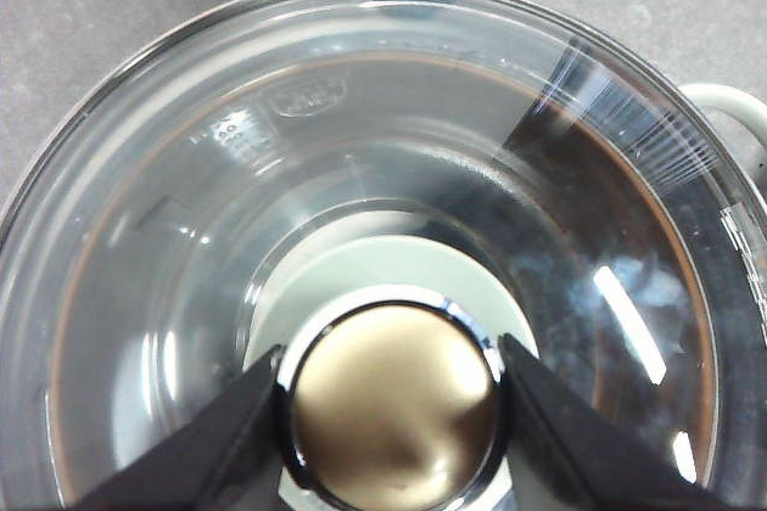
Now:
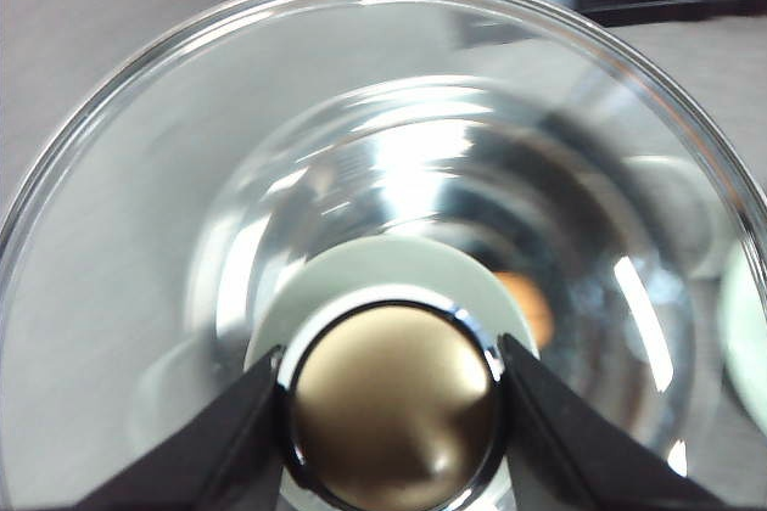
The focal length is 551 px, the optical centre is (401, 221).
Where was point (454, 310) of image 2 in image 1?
moved
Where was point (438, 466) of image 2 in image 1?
moved
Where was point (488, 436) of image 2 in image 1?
on the gripper
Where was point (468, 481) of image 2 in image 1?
moved
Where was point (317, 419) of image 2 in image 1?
moved
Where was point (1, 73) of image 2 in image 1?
out of view
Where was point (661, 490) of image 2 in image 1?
on the gripper
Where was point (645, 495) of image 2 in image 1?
on the gripper
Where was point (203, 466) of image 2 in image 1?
on the gripper
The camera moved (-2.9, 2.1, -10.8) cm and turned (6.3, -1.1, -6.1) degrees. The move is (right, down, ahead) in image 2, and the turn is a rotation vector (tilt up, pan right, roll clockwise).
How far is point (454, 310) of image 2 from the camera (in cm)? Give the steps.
In image 1: it moved, so can't triangulate
Depth ~ 10.9 cm
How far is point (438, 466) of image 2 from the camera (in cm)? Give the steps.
In image 1: it moved, so can't triangulate
Depth ~ 10.2 cm
